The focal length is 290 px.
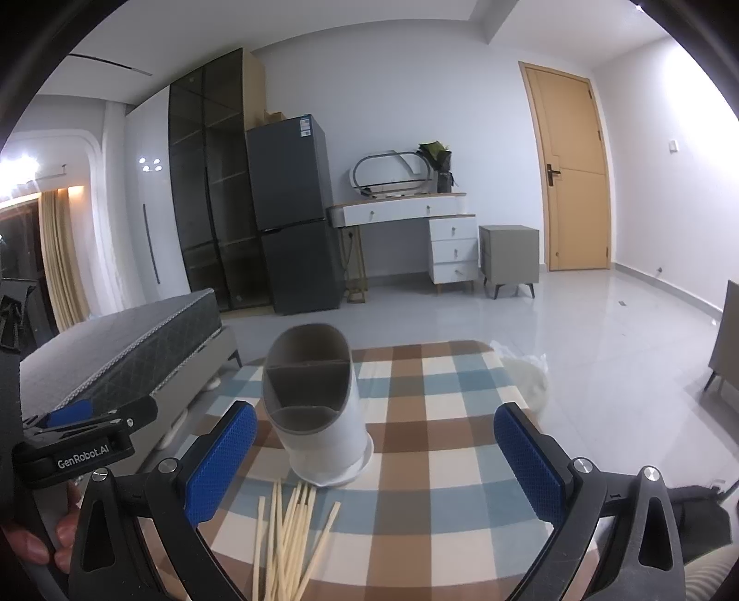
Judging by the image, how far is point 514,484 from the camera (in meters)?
0.275

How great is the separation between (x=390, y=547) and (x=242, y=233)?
2.169 meters

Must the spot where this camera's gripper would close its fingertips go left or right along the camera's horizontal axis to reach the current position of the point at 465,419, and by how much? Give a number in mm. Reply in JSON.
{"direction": "right", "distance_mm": 134}

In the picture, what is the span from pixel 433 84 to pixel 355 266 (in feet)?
5.939

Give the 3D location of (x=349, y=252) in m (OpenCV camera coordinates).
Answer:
(-0.230, -0.573, 2.330)

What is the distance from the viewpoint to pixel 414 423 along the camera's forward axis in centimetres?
41.3

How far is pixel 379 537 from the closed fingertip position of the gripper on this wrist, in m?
0.226

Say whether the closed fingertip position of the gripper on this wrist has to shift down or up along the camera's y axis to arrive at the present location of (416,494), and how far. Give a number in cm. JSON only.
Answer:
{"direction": "down", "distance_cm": 17.0}

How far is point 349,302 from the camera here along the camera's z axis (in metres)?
2.150

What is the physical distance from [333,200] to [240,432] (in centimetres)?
238.9

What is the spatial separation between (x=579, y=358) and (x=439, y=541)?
1.182 metres

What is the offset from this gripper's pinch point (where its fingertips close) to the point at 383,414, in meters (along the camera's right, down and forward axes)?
(0.009, 0.114, 0.314)

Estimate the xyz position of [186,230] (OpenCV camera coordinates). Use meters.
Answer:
(-1.580, -0.750, 1.898)

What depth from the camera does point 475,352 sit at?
578mm

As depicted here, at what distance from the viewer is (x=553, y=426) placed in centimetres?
74.1

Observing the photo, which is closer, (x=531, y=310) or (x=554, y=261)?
(x=531, y=310)

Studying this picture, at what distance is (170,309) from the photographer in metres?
0.972

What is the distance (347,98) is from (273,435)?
2.537 m

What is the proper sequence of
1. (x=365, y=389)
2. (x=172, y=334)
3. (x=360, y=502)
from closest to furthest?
(x=360, y=502), (x=365, y=389), (x=172, y=334)

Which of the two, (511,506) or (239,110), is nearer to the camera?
(511,506)

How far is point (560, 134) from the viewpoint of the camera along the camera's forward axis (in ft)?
6.105

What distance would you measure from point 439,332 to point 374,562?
4.410ft

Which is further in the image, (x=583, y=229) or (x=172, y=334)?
(x=583, y=229)

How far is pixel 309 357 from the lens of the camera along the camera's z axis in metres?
0.354

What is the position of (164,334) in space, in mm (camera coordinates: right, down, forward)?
(-770, 46, 824)

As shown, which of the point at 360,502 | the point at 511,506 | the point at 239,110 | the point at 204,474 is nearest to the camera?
the point at 204,474

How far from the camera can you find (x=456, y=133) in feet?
6.441
